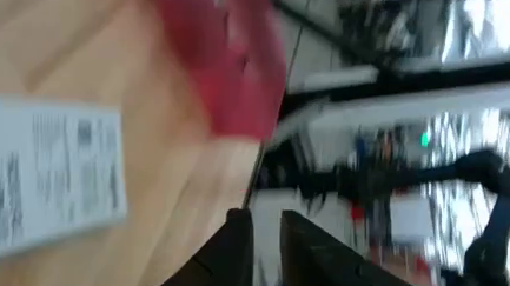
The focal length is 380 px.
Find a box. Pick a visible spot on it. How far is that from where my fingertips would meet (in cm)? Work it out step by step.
Where the fingertips would meet: at (268, 226), depth ≈ 11.0 cm
Box: at (39, 148), depth ≈ 23.2 cm
Forward = object depth − fingertip depth = 23.2 − 11.0 = 12.2 cm
Right of the fingertips ≈ -12.9 cm
Down from the fingertips ≈ -2.6 cm
Distance = √(forward² + right² + down²) = √(12.2² + (-12.9)² + (-2.6)²) = 17.9 cm
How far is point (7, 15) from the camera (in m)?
0.24
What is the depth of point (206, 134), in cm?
48.1
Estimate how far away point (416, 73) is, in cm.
62.7
